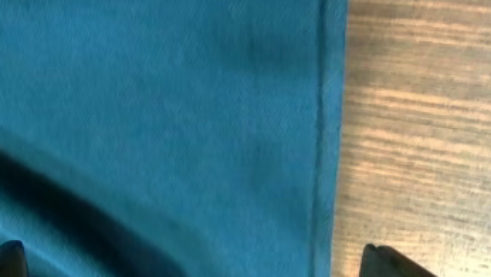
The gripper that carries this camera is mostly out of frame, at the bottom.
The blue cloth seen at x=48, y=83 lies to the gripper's left.
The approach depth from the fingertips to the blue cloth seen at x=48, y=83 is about 7 centimetres.
